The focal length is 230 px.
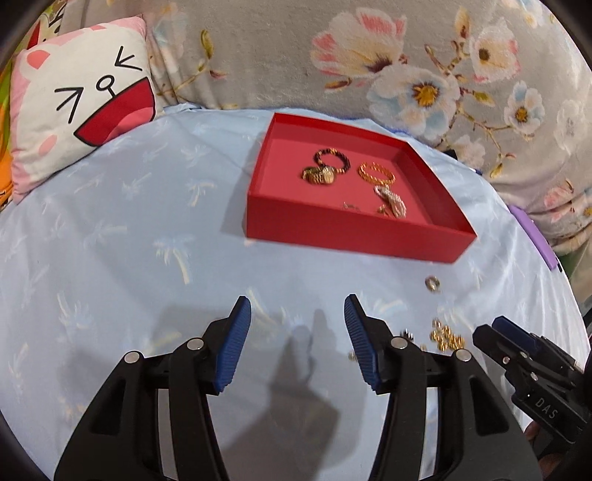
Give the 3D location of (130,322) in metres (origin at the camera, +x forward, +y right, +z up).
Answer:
(0.119, -0.115, -0.056)

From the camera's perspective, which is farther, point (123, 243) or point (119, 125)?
point (119, 125)

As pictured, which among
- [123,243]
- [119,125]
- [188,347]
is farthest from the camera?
[119,125]

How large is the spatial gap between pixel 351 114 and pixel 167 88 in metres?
0.441

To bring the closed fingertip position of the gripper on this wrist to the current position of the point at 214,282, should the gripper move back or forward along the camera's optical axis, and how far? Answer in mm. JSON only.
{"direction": "forward", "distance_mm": 29}

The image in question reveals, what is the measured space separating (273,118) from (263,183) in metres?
0.123

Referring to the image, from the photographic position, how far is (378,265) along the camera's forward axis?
203mm

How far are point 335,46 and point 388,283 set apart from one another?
433 mm

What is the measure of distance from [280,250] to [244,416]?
0.439ft

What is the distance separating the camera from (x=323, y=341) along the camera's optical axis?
0.470ft

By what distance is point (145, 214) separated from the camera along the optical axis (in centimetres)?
19.2

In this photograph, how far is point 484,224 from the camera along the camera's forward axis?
0.323 meters

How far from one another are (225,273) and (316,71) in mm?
430

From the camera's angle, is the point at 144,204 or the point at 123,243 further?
the point at 144,204

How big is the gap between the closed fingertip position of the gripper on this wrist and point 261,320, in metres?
0.035

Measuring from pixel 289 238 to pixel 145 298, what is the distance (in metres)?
0.127

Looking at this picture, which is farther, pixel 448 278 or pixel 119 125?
pixel 119 125

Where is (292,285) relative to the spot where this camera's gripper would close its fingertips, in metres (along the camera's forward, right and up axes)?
(0.041, -0.002, 0.000)

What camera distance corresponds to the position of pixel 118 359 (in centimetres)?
9.8

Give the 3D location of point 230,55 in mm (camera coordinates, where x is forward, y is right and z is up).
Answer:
(336, -134, 376)

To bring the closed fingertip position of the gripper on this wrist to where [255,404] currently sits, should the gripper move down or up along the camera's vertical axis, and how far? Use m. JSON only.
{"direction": "down", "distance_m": 0.060}

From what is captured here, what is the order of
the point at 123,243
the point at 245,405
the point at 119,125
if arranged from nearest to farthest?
the point at 245,405
the point at 123,243
the point at 119,125

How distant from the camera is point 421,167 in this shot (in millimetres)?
305

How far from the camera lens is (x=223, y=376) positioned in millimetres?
67

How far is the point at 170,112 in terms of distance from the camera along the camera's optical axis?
0.399 meters

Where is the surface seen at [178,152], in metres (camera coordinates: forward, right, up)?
(0.277, -0.169, 0.125)

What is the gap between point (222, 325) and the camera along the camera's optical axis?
3.45 inches
